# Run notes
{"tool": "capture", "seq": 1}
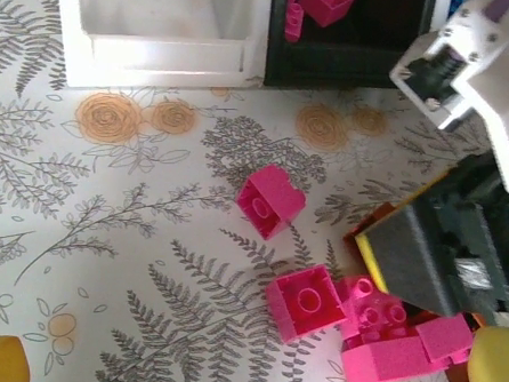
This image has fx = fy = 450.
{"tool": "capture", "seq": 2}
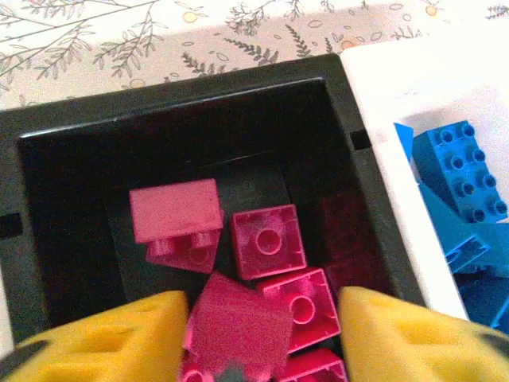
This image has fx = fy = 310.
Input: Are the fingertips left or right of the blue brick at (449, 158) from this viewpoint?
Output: left
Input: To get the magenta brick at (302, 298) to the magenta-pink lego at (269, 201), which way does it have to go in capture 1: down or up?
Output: up
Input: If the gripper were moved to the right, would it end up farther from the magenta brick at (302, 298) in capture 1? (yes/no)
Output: no
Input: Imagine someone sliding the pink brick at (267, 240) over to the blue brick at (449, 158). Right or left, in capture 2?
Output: right
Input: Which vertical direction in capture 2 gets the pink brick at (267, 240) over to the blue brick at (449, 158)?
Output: up
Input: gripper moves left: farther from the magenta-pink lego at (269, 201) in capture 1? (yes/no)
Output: yes
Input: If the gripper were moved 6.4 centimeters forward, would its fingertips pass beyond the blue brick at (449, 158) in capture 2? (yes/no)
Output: no
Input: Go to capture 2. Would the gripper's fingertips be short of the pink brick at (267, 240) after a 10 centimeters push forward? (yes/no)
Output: no
